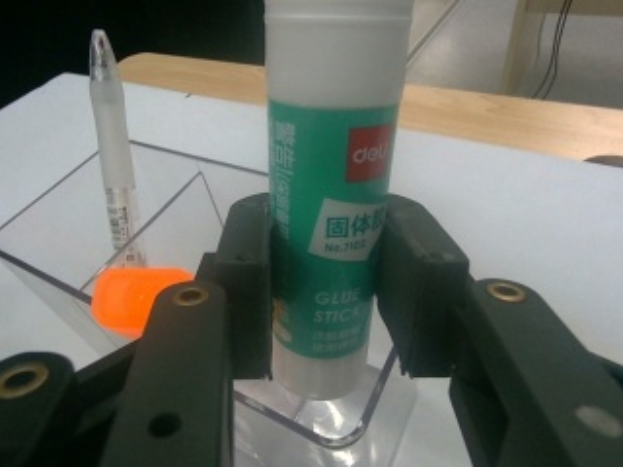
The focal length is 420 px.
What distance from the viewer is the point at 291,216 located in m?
0.090

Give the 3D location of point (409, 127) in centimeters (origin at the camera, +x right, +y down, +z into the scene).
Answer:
(8.2, -8.9, 35.8)

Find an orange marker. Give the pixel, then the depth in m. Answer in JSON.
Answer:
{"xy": [135, 300], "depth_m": 0.092}

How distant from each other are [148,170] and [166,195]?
1.2cm

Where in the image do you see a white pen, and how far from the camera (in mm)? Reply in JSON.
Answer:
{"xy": [113, 176], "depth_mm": 156}

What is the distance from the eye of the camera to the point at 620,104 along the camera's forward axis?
1494 millimetres

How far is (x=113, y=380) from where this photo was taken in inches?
2.67

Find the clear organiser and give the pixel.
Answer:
(51, 255)

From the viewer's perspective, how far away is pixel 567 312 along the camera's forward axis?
0.201 meters

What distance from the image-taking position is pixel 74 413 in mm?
59

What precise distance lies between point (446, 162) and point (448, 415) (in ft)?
0.556

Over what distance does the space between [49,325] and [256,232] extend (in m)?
0.204

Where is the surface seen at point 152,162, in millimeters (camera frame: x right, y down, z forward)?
(-60, -27, 157)

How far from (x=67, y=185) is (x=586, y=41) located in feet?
7.352

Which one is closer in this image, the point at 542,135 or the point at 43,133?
the point at 542,135

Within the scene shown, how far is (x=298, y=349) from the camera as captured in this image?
0.098m

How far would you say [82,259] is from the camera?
6.29 inches

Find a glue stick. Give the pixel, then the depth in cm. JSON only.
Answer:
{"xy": [331, 211], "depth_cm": 8.6}

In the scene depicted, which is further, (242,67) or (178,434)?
(242,67)

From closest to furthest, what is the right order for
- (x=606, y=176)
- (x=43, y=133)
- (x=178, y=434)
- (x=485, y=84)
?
1. (x=178, y=434)
2. (x=606, y=176)
3. (x=43, y=133)
4. (x=485, y=84)

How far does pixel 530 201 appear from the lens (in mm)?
253
